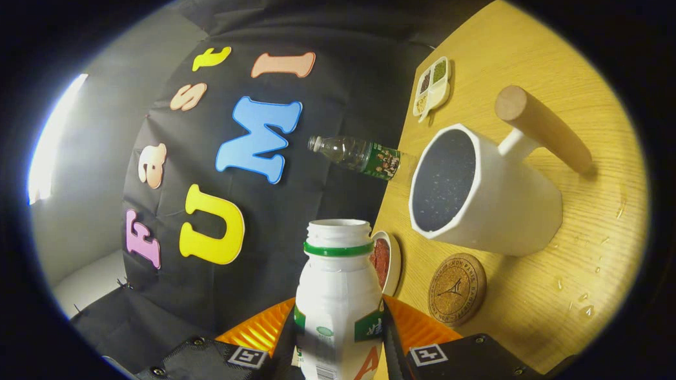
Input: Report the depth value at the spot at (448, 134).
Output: 10.9 cm
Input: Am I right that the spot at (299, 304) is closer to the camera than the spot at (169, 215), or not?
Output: Yes
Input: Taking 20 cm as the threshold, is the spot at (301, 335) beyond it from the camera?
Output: No
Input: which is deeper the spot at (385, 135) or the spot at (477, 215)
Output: The spot at (385, 135)
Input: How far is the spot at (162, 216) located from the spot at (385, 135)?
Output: 101.5 cm
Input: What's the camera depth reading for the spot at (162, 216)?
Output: 70.0 cm
